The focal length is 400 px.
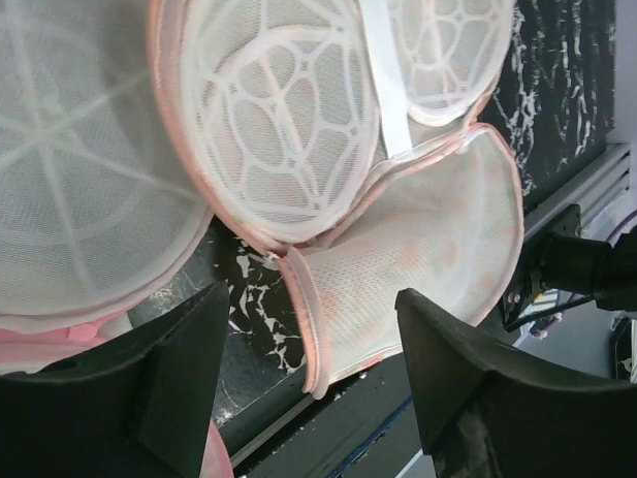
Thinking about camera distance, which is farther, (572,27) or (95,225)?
(572,27)

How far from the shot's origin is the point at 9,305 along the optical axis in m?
0.15

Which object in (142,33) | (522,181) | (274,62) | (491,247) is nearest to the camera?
(142,33)

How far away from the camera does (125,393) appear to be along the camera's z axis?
0.231 ft

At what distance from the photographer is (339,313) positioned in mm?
208

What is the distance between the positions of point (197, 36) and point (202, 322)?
11.9 centimetres

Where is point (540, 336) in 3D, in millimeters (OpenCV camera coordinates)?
(283, 124, 507)

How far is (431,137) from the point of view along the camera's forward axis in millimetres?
313

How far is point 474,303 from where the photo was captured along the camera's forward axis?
387 millimetres

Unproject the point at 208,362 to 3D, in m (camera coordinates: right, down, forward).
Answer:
(-0.033, 0.037, 0.119)

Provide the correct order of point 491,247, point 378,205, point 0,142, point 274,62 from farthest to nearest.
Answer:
point 491,247 > point 378,205 > point 274,62 > point 0,142

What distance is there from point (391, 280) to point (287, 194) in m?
0.08

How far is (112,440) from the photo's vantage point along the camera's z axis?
66mm

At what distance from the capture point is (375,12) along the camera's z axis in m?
0.24

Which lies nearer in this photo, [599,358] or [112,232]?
[112,232]

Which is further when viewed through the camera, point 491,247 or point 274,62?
point 491,247

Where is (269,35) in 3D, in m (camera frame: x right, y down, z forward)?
(-0.025, -0.106, 0.209)

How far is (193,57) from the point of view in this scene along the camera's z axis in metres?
0.16

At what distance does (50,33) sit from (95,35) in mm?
17

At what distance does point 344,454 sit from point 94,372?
29.1 centimetres

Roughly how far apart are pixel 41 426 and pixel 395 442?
0.35 m

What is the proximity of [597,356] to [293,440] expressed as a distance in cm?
62.8

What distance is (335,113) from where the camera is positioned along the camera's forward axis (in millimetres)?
257
